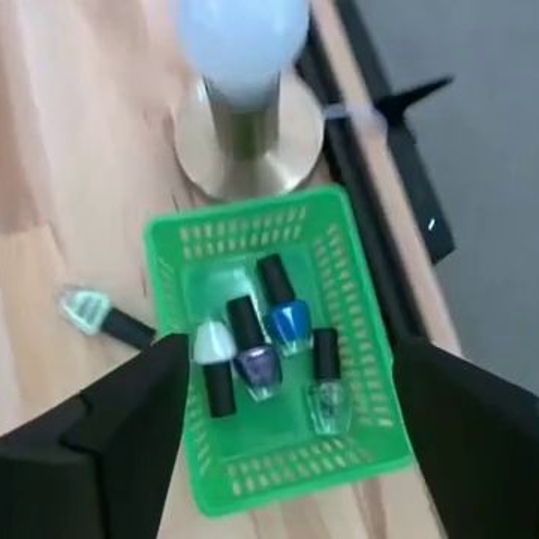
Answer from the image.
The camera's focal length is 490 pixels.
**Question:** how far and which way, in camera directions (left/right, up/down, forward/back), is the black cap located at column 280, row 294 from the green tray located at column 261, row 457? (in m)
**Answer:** right 0.013 meters, up 0.096 meters, forward 0.016 meters

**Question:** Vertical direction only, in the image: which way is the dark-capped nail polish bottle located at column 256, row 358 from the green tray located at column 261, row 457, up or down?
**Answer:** up

